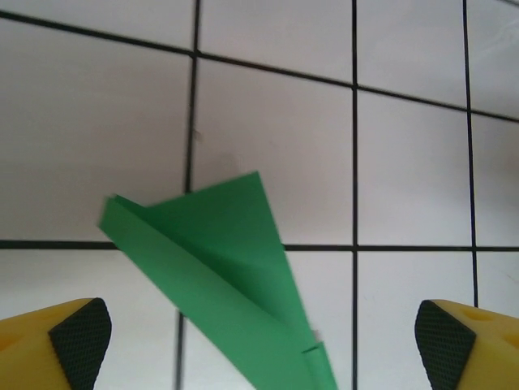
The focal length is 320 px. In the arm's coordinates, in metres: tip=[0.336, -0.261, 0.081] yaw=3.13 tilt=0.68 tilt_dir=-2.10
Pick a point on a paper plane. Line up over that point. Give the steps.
Paper plane: pixel (231, 269)
Going straight down, the gripper lands at: (211, 282)
Gap right in the image: about 0.010 m
Gap up in the image: about 0.006 m
Image right, in the arm's axes = (cos(yaw), sin(yaw)) = (cos(3.13), sin(3.13)) = (-1.000, 0.012)
Image up, in the arm's axes = (-sin(yaw), cos(yaw)) = (-0.012, -1.000)
Move = gap right * image right + gap up * image up = 0.010 * (-1.000, 0.012) + 0.006 * (-0.012, -1.000) = (-0.010, -0.006) m
Goal = tip + move = (0.336, -0.261) + (-0.010, -0.006) = (0.326, -0.267) m
Distance to move = sqrt((-0.010)^2 + (-0.006)^2) = 0.012 m
Lined up before moving (within 0.02 m)? 0.012 < 0.02, so yes
